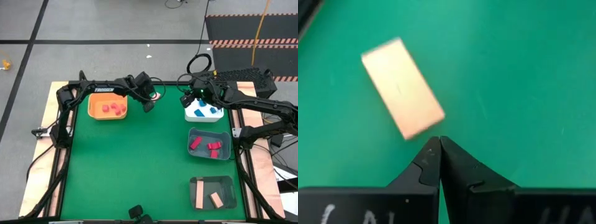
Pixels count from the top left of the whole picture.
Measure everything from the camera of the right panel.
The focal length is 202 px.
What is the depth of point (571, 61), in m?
0.157
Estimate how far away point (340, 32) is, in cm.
14.6
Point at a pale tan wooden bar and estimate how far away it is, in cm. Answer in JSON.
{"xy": [402, 87], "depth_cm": 13.0}
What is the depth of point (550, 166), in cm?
14.0
